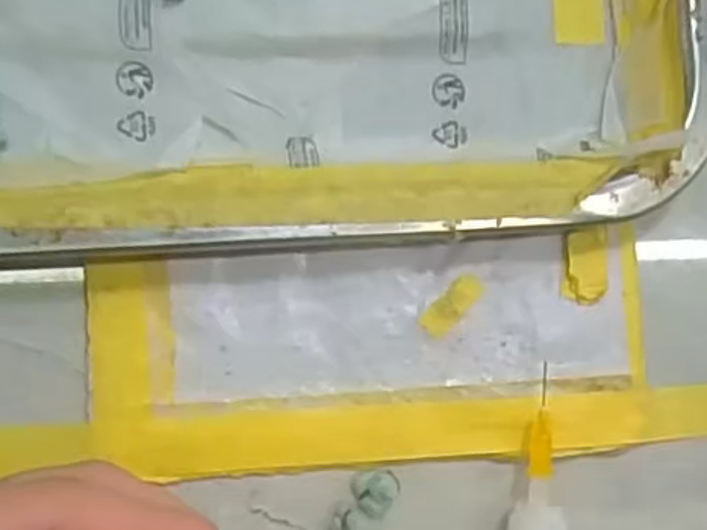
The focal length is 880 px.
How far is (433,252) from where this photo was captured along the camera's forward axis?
24.4 centimetres

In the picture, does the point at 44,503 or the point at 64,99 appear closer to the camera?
the point at 44,503

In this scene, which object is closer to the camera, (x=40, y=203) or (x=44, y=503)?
(x=44, y=503)

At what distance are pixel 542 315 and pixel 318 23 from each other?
4.04 inches

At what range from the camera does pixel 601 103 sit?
255 millimetres

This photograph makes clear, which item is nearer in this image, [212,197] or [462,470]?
[212,197]

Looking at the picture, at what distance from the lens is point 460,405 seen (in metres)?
0.244

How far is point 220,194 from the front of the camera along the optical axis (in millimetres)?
223

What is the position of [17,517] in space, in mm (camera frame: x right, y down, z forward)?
(-64, 48, 166)

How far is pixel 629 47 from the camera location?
253 mm

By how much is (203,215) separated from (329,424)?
0.066 metres

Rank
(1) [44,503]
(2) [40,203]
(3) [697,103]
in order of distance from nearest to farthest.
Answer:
(1) [44,503] → (2) [40,203] → (3) [697,103]

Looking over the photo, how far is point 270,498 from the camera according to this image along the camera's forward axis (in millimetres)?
237

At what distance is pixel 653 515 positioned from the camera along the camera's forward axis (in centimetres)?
25.2

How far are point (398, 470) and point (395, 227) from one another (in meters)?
0.068

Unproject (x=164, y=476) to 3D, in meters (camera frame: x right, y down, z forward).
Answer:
(-0.050, 0.056, 0.231)

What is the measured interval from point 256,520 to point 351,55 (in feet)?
0.428

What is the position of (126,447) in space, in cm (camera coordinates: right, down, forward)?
(-6.0, 4.8, 22.8)

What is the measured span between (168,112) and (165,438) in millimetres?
86

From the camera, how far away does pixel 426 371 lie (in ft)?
0.797

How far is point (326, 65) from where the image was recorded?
0.245 meters

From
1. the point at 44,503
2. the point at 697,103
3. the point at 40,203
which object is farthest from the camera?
the point at 697,103

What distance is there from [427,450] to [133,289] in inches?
3.61
